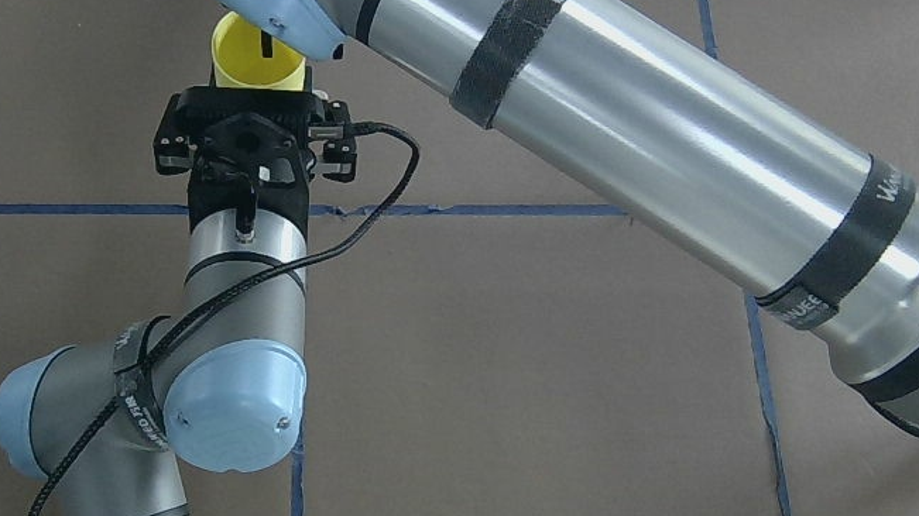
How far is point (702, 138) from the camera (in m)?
0.411
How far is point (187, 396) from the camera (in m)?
0.531
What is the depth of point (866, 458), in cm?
82.0
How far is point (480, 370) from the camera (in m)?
0.849
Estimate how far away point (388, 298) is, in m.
0.867
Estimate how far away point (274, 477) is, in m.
0.812
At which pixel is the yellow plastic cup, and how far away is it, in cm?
(240, 62), 73.9 cm
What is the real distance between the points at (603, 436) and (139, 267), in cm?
42.7
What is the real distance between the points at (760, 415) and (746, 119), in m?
0.491
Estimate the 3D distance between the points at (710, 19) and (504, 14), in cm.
66.1
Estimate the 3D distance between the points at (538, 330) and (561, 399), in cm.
6.4
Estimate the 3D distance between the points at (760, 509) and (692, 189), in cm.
48.3
